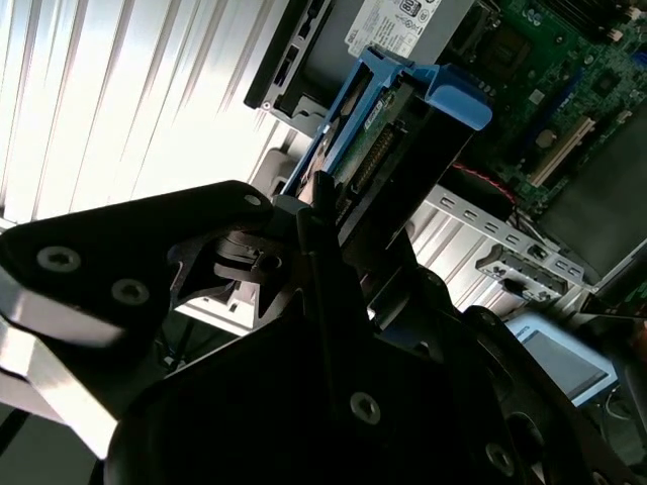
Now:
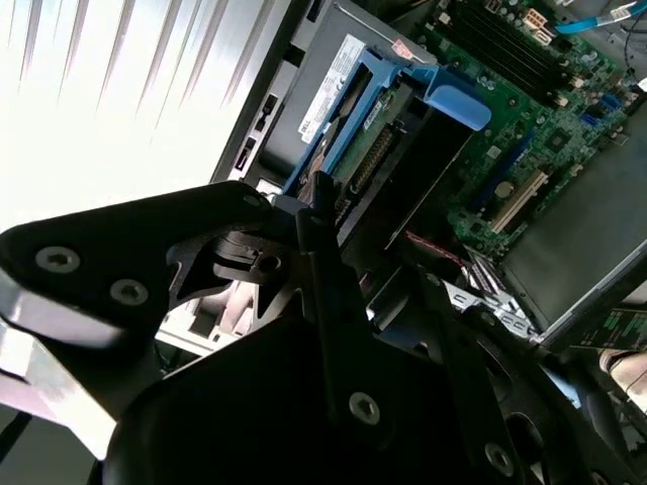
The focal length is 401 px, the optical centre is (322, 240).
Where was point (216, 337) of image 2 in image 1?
[233, 307]
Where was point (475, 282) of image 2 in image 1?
[523, 228]
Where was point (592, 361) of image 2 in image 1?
[630, 331]
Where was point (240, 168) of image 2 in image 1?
[279, 83]
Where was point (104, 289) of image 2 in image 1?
on the gripper
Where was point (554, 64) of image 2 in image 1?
out of view
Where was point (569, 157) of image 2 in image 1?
[618, 101]
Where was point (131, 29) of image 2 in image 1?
out of view
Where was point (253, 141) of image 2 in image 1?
[295, 51]
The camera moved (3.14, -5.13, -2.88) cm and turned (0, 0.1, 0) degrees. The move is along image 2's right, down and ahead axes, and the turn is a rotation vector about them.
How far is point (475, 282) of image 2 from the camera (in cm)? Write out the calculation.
Same point in image 1: (523, 228)
Lens distortion: small
Without the rotation = (523, 228) rotated by (0, -0.1, 0) degrees = (522, 228)
Shift in y = 228 - 282 = -54 px
Pixels from centre = 228 - 240 = -12 px
Depth = (focal length * move down - pixels from centre * move ahead) / shift = (401 * (-5.13) - (-12) * (-2.88)) / (-54) = (-2057.13 - 34.56) / (-54) = -2091.69 / (-54) = 38.7 cm
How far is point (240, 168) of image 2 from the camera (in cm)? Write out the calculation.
Same point in image 1: (279, 83)
Lens distortion: small
Without the rotation = (279, 83) rotated by (0, -0.1, 0) degrees = (278, 83)
Shift in y = 83 - 168 = -85 px
Pixels from centre = 83 - 240 = -157 px
Depth = (focal length * move down - pixels from centre * move ahead) / shift = (401 * (-5.13) - (-157) * (-2.88)) / (-85) = (-2057.13 - 452.16) / (-85) = -2509.29 / (-85) = 29.5 cm
